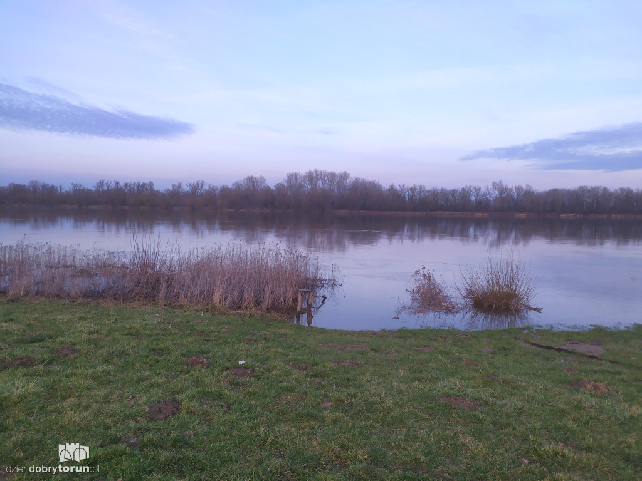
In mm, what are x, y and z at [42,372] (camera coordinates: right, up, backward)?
(-3342, -1594, -4805)

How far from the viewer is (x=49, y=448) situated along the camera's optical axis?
10.6ft

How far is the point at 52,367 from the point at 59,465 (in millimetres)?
2326

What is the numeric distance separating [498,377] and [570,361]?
270 centimetres

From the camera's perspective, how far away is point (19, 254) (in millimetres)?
13414

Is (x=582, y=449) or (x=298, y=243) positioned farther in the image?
(x=298, y=243)

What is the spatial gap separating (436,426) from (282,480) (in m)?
1.85

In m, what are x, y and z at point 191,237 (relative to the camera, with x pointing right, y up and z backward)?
(-9.92, 0.26, -30.64)

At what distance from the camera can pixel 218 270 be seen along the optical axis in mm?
13602

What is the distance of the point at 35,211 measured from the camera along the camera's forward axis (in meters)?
60.0

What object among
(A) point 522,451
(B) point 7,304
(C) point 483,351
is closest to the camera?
(A) point 522,451

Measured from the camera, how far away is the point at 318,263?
67.1 ft

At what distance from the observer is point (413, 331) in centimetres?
1083

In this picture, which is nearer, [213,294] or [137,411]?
[137,411]

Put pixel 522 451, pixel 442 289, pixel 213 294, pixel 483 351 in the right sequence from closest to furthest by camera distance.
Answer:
pixel 522 451, pixel 483 351, pixel 213 294, pixel 442 289

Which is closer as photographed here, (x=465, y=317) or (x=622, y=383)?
(x=622, y=383)

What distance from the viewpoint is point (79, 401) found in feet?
13.4

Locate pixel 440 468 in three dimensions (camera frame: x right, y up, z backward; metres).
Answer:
(1.04, -1.98, -3.47)

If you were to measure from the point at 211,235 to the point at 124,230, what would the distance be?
317 inches

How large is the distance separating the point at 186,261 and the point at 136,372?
10.4m

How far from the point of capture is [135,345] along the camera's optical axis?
20.7 ft

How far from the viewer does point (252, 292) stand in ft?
43.9

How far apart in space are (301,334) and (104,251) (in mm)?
16297
